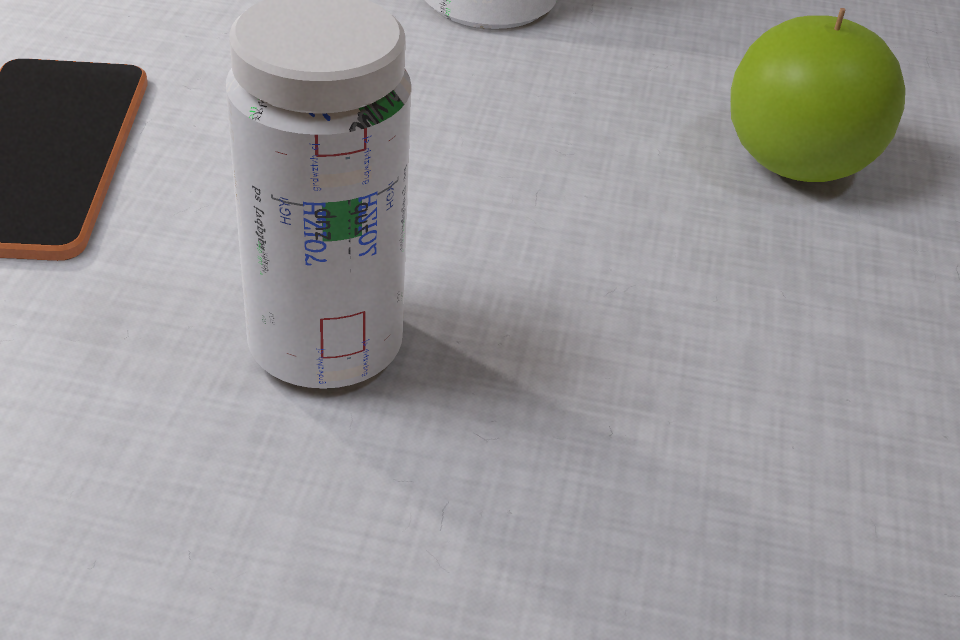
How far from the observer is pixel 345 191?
396 mm

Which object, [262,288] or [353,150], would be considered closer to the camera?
[353,150]

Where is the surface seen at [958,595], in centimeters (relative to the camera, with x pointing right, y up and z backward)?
(16.6, -9.5, -41.3)

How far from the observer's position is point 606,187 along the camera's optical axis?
57.7 cm

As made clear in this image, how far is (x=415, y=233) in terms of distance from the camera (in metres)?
0.540

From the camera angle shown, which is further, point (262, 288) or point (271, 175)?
point (262, 288)

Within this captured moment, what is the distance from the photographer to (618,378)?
480mm

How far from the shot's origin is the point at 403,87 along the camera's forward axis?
39.9 cm

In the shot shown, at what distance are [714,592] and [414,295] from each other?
0.181m

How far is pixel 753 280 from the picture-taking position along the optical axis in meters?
0.532

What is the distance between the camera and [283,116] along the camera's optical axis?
1.245 ft

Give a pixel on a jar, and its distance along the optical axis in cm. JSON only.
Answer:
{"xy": [320, 185], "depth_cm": 39.2}

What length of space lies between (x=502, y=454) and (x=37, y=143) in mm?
276

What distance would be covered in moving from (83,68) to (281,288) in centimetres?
25.3

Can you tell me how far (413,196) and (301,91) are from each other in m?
0.192

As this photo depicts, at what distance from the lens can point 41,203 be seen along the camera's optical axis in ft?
1.720

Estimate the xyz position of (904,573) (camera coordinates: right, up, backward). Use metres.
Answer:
(0.149, -0.089, -0.418)

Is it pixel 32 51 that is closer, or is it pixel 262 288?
pixel 262 288
